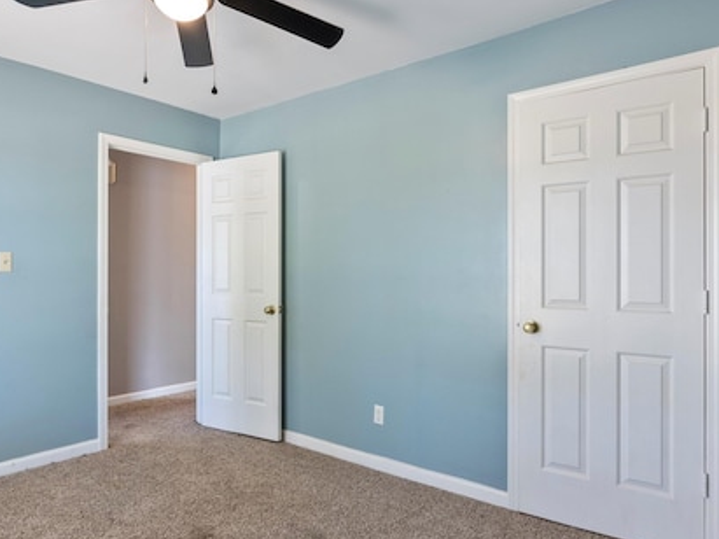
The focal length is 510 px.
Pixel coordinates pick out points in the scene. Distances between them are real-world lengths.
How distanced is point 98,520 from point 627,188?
114 inches

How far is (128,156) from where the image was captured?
475 cm

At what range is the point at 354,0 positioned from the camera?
2.35 m

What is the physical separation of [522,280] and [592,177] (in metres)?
0.58

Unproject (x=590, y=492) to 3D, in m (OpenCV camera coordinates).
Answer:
(1.07, 1.04, 2.38)

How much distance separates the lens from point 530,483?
2.55m

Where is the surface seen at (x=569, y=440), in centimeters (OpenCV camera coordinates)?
(100, 81, 244)

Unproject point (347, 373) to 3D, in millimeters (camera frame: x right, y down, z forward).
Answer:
(-81, 680, 3329)

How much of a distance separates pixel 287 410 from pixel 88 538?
1542 millimetres

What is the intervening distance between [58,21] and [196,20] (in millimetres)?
1064

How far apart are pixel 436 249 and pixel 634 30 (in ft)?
4.51

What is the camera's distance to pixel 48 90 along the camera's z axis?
3162 millimetres

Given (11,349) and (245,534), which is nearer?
(245,534)

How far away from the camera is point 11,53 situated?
2913 mm

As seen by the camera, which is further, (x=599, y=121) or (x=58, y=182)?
(x=58, y=182)

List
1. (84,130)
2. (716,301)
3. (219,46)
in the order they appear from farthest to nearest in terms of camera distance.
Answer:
(84,130) > (219,46) > (716,301)

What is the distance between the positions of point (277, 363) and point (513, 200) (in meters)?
1.95

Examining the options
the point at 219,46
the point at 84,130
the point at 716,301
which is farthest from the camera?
the point at 84,130

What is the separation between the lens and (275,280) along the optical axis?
142 inches

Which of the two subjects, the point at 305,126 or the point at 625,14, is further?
the point at 305,126

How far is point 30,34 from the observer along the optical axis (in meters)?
2.66

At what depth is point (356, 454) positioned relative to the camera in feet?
10.7

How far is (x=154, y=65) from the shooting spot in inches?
120
